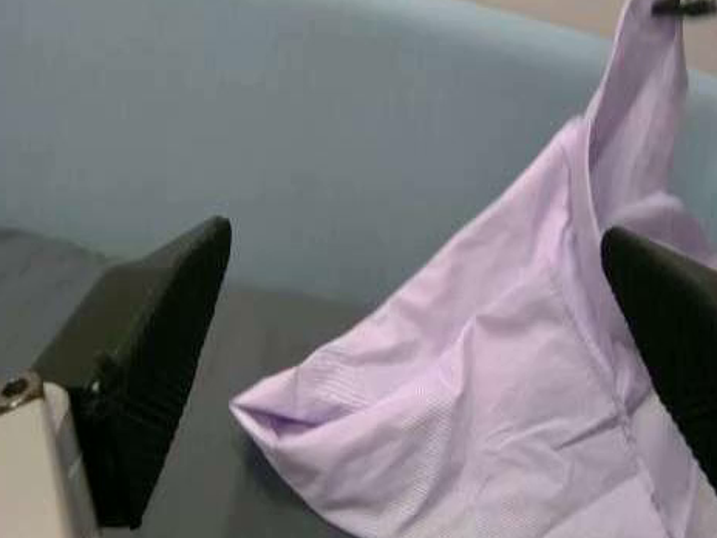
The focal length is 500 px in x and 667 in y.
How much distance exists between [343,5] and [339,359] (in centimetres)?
40.5

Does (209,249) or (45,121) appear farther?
(45,121)

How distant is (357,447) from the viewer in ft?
1.417

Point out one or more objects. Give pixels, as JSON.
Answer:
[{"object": "shirt", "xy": [502, 384]}]

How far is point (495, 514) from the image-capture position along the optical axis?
432 mm

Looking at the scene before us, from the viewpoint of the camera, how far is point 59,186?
73.5 centimetres

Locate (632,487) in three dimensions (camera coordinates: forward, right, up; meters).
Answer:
(0.438, 0.243, -0.145)

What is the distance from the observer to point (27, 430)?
2.81 inches

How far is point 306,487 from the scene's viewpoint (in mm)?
438

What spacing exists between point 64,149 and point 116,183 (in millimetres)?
79

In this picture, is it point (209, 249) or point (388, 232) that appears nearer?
point (209, 249)

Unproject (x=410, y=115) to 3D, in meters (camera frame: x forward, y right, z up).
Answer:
(0.728, 0.077, 0.169)

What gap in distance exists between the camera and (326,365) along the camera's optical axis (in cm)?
47.0

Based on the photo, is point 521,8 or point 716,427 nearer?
point 716,427

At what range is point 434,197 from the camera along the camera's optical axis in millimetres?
759

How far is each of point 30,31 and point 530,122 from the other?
714 mm

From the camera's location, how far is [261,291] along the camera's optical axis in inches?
28.55

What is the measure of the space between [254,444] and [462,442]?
197 mm
